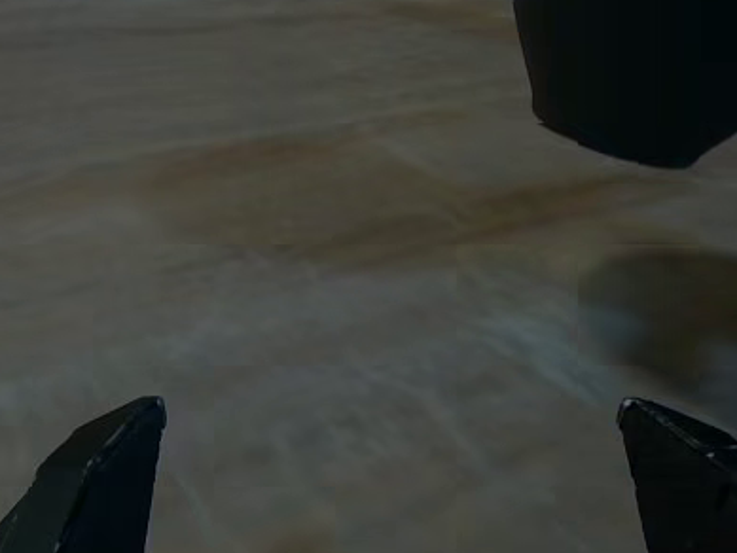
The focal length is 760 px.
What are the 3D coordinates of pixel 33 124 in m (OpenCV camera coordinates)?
(-0.147, -0.068, 0.334)

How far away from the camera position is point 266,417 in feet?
0.616

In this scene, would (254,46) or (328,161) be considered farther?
(254,46)

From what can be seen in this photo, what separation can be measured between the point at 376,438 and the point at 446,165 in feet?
0.531

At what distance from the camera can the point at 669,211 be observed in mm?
293

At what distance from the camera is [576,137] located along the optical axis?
0.669 ft

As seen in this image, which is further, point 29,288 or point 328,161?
point 328,161

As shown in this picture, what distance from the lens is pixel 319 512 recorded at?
164mm

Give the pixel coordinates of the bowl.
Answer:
(696, 14)

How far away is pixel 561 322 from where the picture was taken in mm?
228

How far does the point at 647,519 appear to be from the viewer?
9.9 centimetres

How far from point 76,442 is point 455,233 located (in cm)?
19.6

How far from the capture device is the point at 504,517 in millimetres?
165

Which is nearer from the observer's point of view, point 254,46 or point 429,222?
point 429,222

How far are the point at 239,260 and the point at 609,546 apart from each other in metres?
0.143

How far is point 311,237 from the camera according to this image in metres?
0.263

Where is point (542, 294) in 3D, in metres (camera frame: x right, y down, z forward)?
(0.055, 0.005, 0.240)

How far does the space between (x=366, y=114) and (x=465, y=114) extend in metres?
0.047
